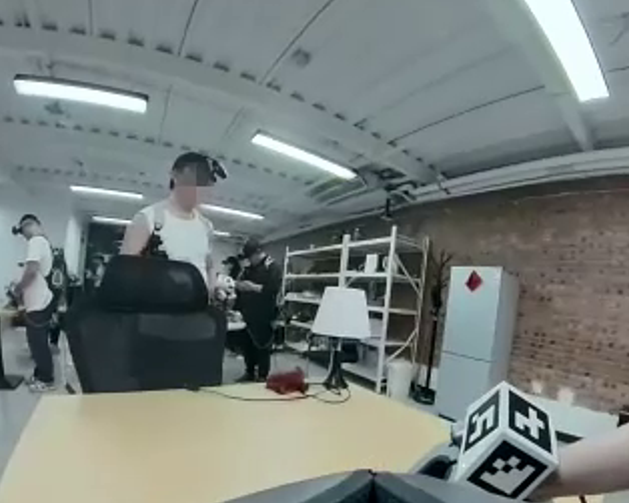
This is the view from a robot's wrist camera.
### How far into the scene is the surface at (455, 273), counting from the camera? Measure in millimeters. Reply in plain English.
The surface at (455, 273) sits 2732 mm from the camera.

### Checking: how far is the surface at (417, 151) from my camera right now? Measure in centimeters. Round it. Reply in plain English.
In this image, the depth of the surface at (417, 151) is roughly 354 cm.

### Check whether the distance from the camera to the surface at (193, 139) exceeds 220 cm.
Yes.

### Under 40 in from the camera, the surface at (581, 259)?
No.

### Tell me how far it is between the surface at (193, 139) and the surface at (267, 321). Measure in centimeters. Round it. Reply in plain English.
Measured in 3D, the distance from the surface at (193, 139) to the surface at (267, 321) is 261 cm.

